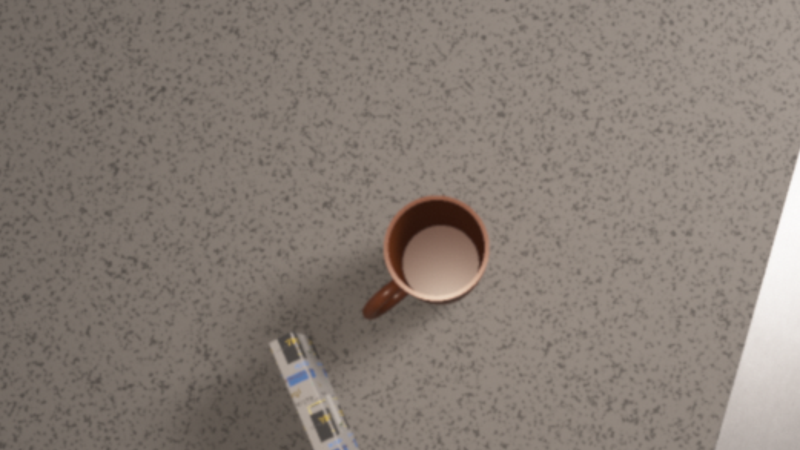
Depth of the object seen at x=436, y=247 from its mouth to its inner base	9.1 centimeters
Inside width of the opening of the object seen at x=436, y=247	6.7 centimeters
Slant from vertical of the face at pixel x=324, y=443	90 deg
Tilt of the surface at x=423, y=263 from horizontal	0 deg
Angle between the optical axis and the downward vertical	10 deg
